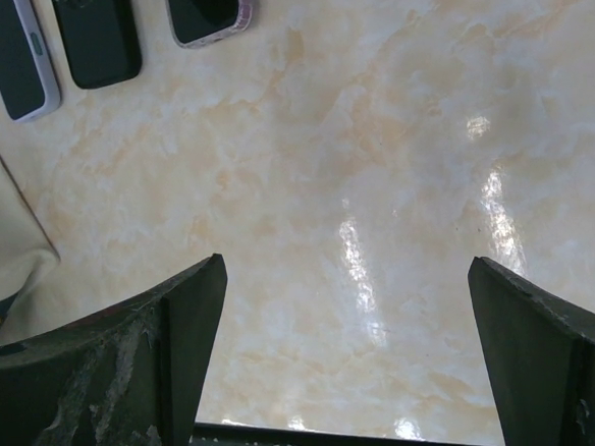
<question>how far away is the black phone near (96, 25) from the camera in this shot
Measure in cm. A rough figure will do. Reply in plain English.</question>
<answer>Close to 33 centimeters.</answer>
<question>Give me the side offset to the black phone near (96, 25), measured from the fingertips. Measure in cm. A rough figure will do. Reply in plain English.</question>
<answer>20 centimeters to the left or so.</answer>
